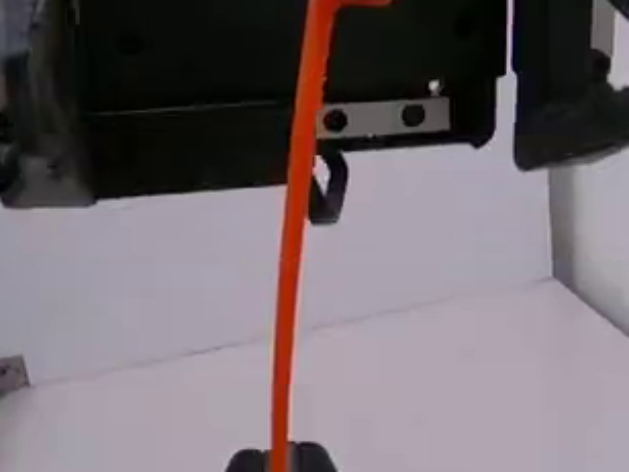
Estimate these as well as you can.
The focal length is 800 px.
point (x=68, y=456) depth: 0.745 m
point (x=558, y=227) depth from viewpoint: 0.948 m
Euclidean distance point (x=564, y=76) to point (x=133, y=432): 0.674 m
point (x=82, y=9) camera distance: 0.173 m
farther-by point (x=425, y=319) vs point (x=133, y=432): 0.143 m
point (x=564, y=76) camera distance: 0.174 m
